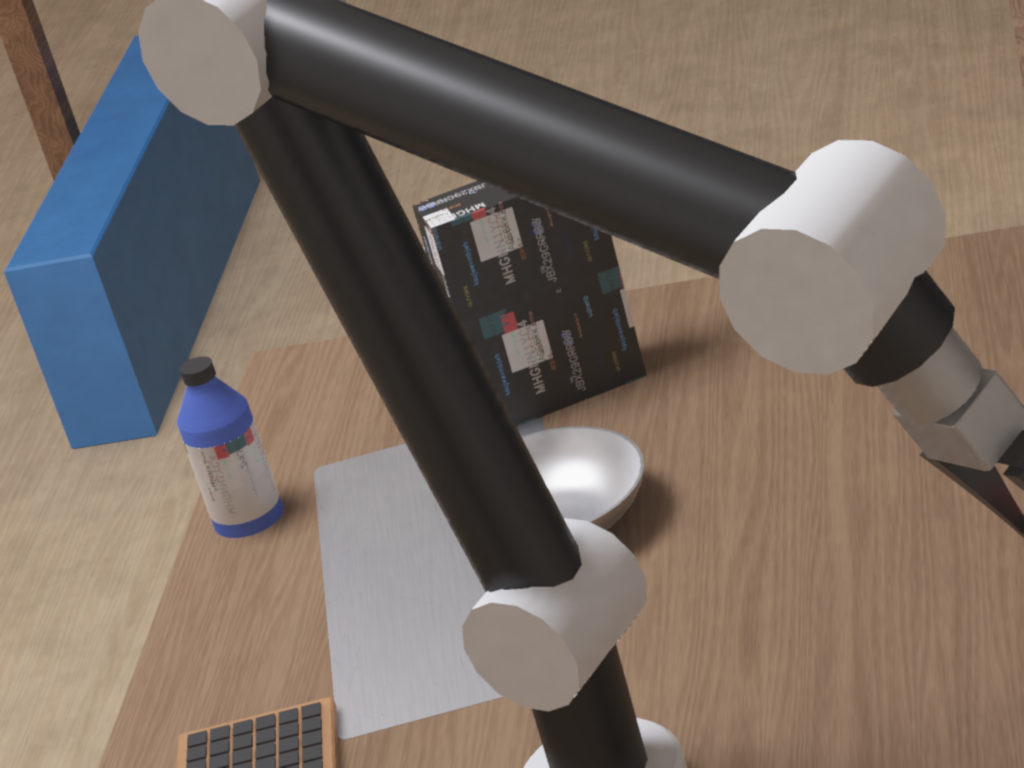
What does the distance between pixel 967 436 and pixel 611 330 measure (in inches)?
37.56

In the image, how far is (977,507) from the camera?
2.159 meters

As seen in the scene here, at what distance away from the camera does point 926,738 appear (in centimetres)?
192.3

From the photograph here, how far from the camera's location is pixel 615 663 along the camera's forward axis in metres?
1.870

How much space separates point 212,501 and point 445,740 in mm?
429

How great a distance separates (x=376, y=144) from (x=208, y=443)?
93.07 inches

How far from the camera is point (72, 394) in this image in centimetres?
390.6

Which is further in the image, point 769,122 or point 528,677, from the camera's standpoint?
point 769,122

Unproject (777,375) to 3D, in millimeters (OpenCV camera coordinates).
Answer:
(243, -8, 2417)

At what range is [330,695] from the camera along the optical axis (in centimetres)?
215.3

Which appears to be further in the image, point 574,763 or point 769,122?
point 769,122

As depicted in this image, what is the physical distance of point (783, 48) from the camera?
4.595 meters

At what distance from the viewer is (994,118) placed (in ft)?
13.663

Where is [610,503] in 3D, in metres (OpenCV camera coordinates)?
(0.085, 0.104, 2.288)

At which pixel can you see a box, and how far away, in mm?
(532, 297), 2400 mm

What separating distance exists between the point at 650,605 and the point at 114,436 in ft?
6.308

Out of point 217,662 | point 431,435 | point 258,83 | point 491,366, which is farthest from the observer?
point 491,366

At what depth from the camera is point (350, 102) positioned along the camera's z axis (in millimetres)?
1619
